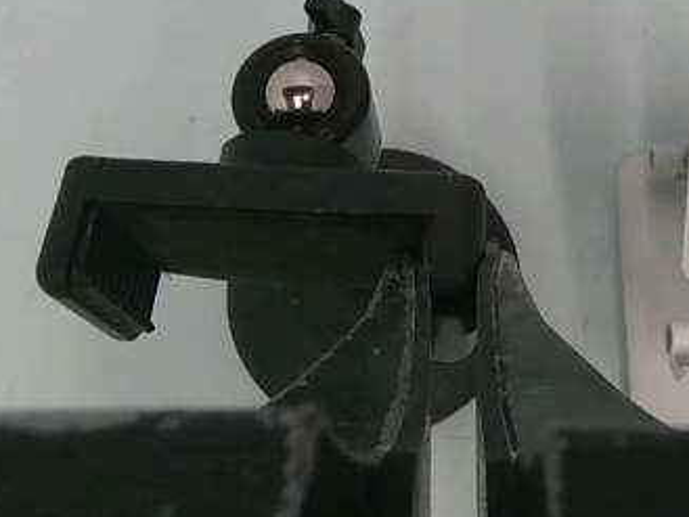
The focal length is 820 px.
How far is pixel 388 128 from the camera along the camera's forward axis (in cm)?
34.3

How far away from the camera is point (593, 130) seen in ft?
1.093

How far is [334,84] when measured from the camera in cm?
15.9

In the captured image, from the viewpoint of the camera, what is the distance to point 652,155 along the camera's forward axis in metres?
0.310

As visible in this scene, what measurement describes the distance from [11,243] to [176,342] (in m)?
0.080

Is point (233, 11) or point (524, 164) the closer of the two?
point (524, 164)

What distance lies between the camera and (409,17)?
356mm

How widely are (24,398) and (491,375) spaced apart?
10.99 inches

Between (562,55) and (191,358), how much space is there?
198 mm

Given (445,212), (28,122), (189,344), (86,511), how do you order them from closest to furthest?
(86,511) < (445,212) < (189,344) < (28,122)

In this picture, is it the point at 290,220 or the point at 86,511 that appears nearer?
the point at 86,511

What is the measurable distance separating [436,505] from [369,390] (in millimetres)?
15

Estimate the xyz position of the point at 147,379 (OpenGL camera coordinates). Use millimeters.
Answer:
(-73, -45, -329)

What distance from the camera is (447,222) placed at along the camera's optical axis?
0.440 ft

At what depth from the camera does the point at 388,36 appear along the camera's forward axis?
0.354 m

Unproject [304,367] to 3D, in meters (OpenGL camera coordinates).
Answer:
(-0.014, -0.039, -0.310)

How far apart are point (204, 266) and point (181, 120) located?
0.671ft

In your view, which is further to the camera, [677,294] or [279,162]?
[677,294]

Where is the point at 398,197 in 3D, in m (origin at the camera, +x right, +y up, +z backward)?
(0.009, 0.010, -0.136)

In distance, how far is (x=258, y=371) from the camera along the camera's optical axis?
0.314 metres

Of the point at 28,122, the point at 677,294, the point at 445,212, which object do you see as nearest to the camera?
the point at 445,212

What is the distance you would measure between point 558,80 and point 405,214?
0.232 m

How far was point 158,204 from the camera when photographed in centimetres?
14.5
